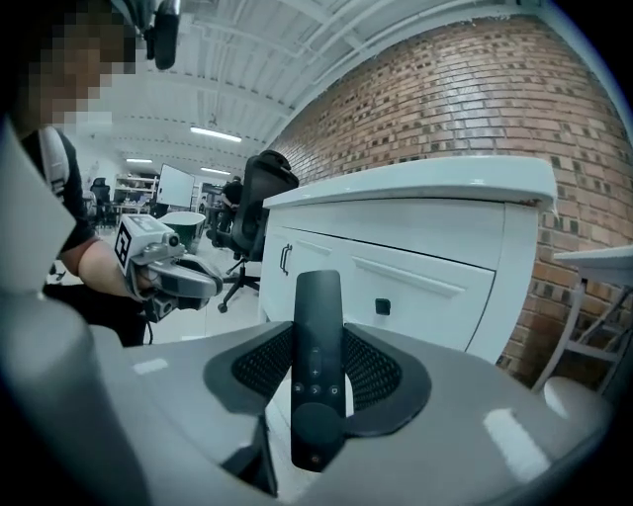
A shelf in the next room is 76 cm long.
> From the camera's point of view, which is nearer: the spot at [319, 222] or the spot at [366, 292]?
the spot at [366, 292]
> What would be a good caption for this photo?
A gripper holds a dark remote near a white cabinet in a bright workspace with a brick wall.
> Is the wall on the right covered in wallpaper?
No, the wall on the right is bare brick.
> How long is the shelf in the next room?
The shelf in the next room is 76 cm long.
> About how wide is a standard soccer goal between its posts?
About 7.3 metres
> Would you say the slim black remote at [316, 357] sits under 6 cm away from the camera?
no
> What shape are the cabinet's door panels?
Rectangular
